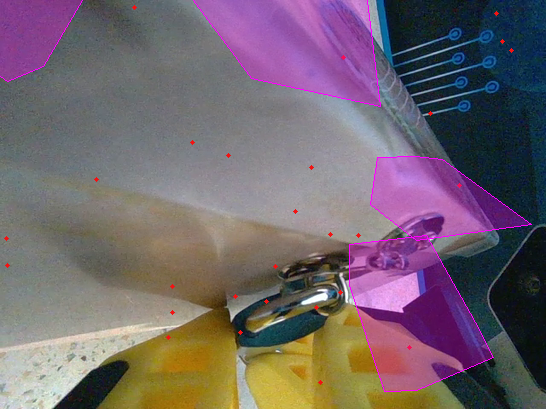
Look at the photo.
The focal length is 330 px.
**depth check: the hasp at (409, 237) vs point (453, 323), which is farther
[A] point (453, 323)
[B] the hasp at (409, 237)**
[A]

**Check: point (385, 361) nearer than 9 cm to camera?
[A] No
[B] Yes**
[B]

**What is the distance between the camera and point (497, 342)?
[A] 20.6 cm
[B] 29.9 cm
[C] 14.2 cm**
[C]

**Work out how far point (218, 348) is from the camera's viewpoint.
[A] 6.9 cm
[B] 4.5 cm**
[A]

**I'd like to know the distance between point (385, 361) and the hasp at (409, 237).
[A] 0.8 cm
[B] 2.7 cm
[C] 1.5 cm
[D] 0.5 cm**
[B]

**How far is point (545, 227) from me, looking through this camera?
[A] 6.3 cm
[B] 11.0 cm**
[B]

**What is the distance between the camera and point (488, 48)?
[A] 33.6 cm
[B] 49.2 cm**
[B]

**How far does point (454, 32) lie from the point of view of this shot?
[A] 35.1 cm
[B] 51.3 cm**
[B]

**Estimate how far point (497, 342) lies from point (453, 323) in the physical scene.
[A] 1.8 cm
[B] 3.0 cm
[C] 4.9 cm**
[A]

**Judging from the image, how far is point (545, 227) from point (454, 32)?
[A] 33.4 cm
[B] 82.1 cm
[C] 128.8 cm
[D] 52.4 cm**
[D]

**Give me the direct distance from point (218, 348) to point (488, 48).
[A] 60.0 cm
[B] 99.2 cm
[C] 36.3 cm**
[A]

